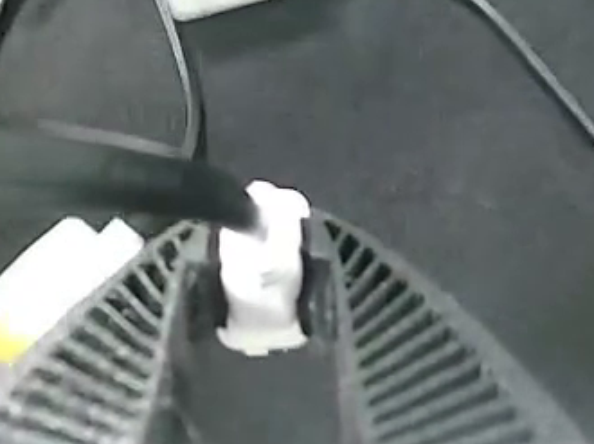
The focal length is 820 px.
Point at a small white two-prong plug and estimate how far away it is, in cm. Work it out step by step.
Position in the image: (267, 281)
Edge pixels: (221, 267), (304, 269)
Size in the image = sqrt((304 - 221)**2 + (269 - 267)**2) = 83 px
True size ~ 1.3 cm
Distance = focal length * true size / size in the image = 820 * 1.3 / 83 = 12.8 cm
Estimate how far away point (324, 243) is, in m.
0.12
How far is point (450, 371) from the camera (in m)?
0.09
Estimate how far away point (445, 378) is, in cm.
9.2
